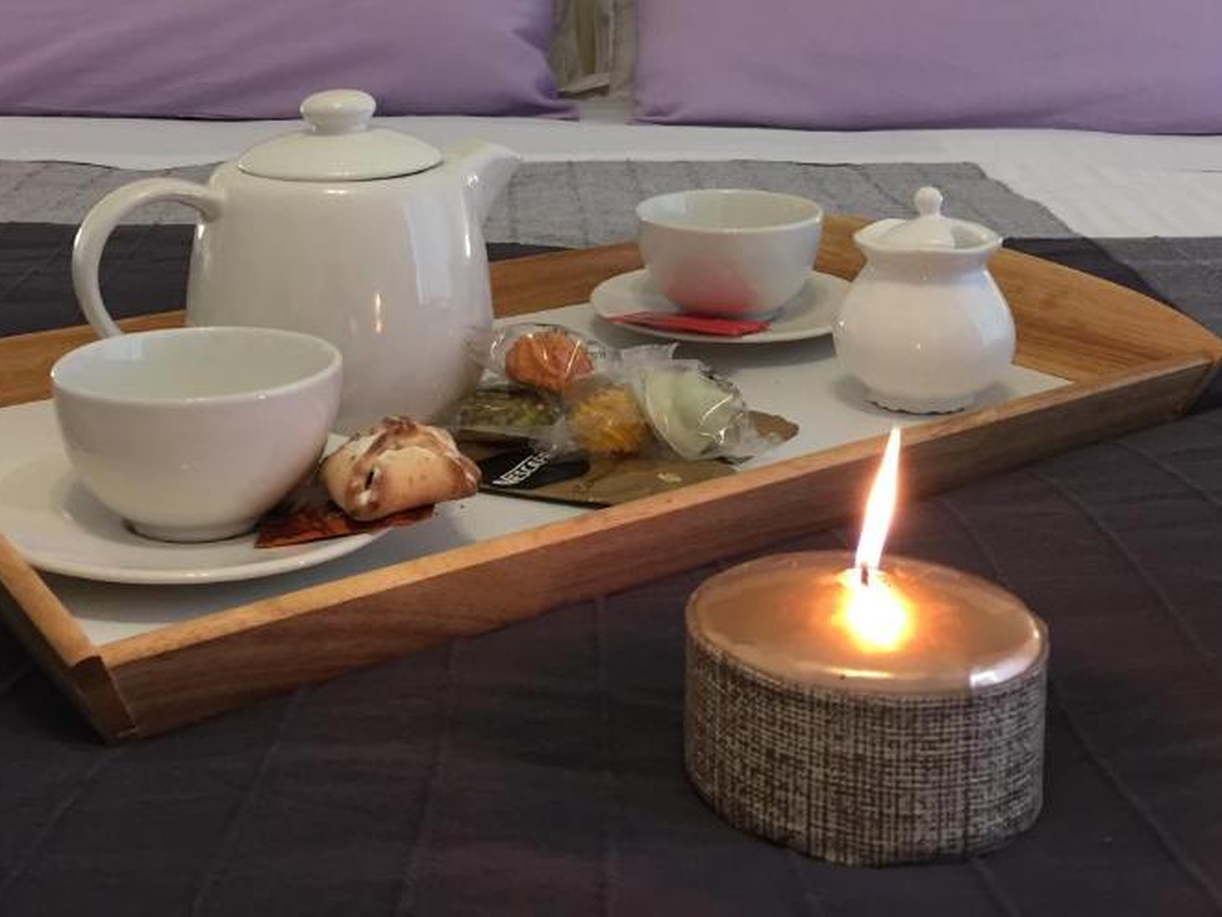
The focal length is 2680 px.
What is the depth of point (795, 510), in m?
1.09
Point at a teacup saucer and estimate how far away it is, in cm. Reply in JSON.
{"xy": [110, 541], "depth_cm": 103.7}
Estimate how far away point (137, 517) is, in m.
1.03
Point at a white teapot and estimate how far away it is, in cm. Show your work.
Location: (339, 252)
Edges: (97, 206), (487, 282)
Size in the image = √((487 − 97)² + (282 − 206)²) = 397 px
Actual size ≈ 17.3 cm
Distance = focal length × actual size / size in the image = 2680 × 17.3 / 397 = 116.8 cm
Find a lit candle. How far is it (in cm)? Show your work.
Location: (865, 699)
Edges: (687, 638), (1041, 756)
Size in the image = √((1041 − 687)² + (756 − 638)²) = 373 px
Actual size ≈ 12.2 cm
Distance = focal length × actual size / size in the image = 2680 × 12.2 / 373 = 87.7 cm
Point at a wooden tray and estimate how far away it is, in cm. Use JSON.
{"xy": [541, 558], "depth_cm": 101.2}
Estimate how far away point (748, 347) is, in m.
1.33
